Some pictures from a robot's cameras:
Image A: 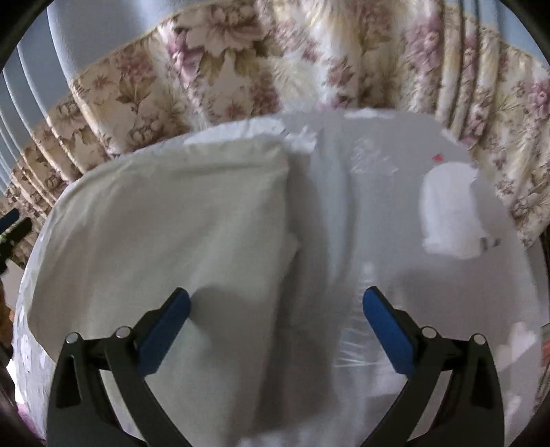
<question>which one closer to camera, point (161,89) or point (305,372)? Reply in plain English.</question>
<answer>Should be point (305,372).</answer>
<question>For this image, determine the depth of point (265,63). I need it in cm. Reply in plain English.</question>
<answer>33.7 centimeters.</answer>
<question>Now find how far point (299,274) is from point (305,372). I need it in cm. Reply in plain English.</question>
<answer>Looks like 7.1 centimeters.</answer>
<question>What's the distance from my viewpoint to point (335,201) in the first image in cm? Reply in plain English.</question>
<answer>That's 18.5 centimeters.</answer>
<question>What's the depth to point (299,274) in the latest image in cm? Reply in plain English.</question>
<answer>Point (299,274) in the latest image sits about 15.2 centimeters away.</answer>
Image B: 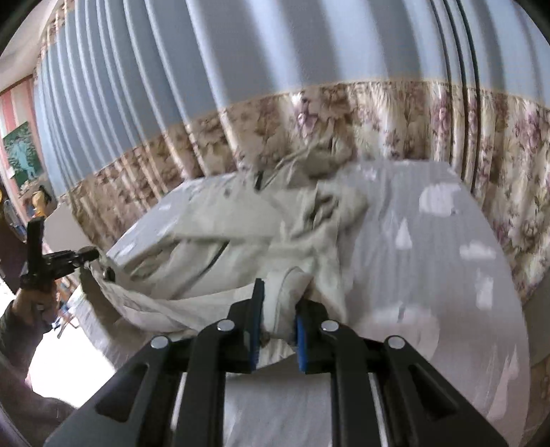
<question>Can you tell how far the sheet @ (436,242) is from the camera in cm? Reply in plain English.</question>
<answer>29.3 centimeters.</answer>
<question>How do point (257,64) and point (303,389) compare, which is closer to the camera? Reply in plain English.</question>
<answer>Point (303,389) sits closer.</answer>
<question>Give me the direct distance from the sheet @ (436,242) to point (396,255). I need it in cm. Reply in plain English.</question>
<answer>Approximately 8.4 centimeters.</answer>
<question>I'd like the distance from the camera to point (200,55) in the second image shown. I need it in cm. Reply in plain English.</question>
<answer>Roughly 59.5 centimeters.</answer>
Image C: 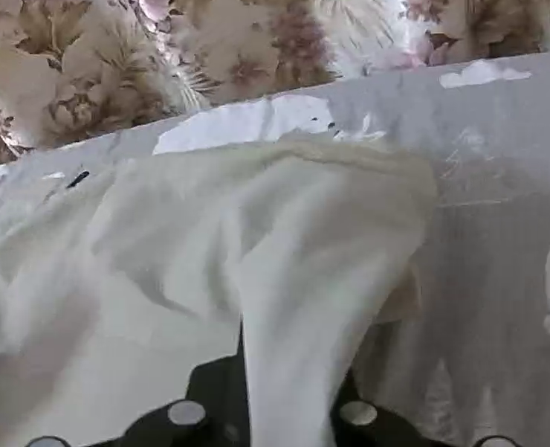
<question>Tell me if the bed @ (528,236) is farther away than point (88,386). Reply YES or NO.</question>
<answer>YES</answer>
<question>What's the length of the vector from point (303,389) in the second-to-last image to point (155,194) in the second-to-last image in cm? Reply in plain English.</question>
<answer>Straight line: 111.7 centimeters.</answer>
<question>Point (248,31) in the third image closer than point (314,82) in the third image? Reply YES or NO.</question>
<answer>YES</answer>
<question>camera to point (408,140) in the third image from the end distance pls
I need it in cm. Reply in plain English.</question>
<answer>Approximately 22.4 centimeters.</answer>
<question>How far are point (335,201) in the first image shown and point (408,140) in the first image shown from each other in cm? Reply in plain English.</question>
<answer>Best guess: 15.9 centimeters.</answer>
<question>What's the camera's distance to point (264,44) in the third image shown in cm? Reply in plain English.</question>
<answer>The depth is 49.3 centimeters.</answer>
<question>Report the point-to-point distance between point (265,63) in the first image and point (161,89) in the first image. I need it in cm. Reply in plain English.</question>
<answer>roughly 25.0 centimeters</answer>
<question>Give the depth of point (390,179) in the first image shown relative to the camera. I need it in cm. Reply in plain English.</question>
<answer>Roughly 19.0 centimeters.</answer>
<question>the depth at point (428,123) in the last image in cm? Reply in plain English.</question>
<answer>Roughly 32.6 centimeters.</answer>
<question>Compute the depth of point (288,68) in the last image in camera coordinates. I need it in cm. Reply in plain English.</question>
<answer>I'd say 52.5 centimeters.</answer>
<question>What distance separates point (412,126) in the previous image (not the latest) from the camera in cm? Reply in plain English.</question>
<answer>It's roughly 57.4 centimeters from the lens.</answer>
